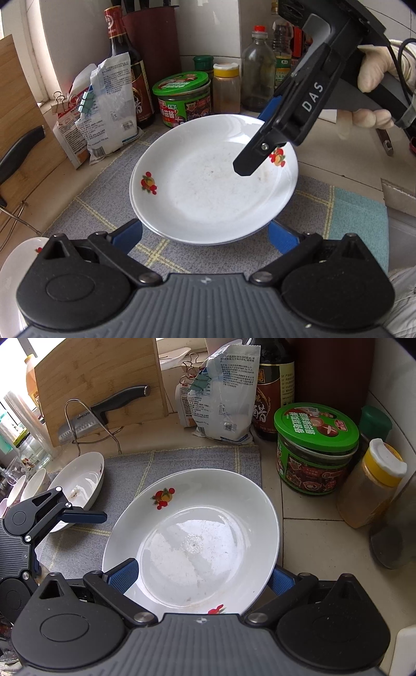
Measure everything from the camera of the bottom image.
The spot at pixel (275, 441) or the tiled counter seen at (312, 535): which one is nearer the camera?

tiled counter seen at (312, 535)

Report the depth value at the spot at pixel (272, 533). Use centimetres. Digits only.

13.3

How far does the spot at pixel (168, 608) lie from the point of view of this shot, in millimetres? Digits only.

149

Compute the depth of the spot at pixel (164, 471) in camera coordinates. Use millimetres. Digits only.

289

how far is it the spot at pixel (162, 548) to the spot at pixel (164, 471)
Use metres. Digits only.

0.144

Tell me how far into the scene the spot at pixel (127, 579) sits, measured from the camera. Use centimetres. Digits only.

11.4

